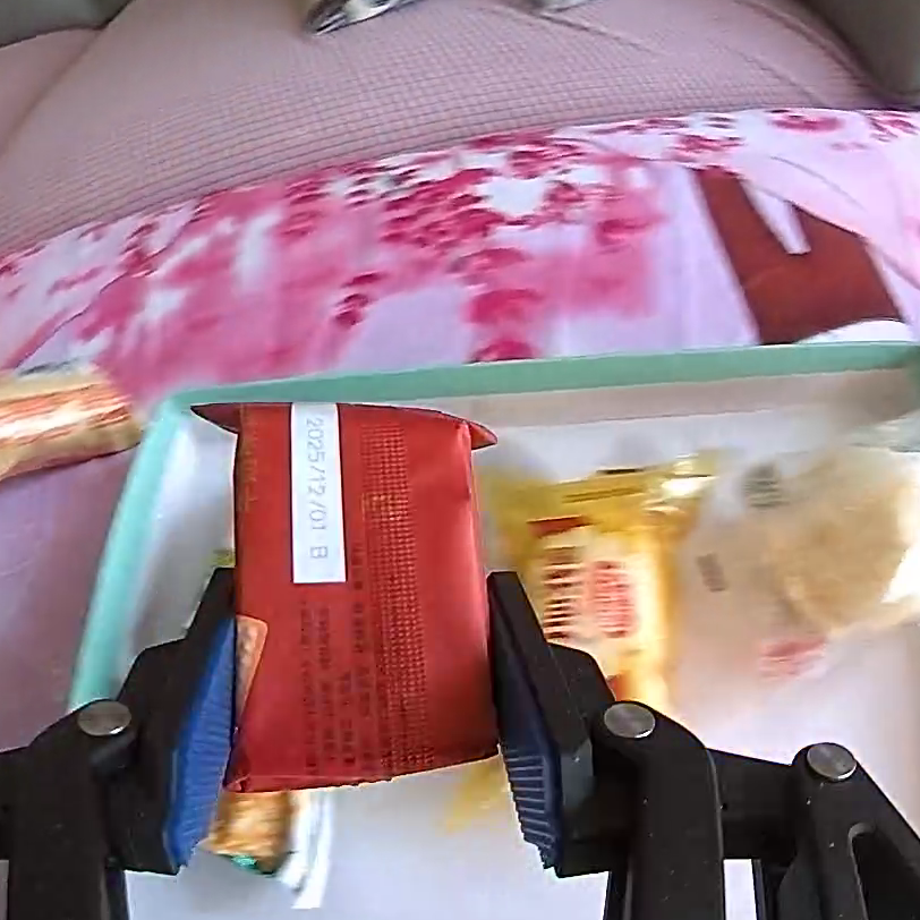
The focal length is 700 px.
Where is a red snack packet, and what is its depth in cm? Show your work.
Position in the image: (359, 553)
Opposite edges: (237, 599), (482, 581)
Size in the image = sqrt((482 - 237)**2 + (599 - 581)**2) = 246 px
Actual size ~ 3.8 cm
Distance from the camera = focal length * actual size / size in the image = 700 * 3.8 / 246 = 10.8 cm
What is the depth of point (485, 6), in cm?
43.1
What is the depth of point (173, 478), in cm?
25.7
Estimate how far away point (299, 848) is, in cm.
15.6
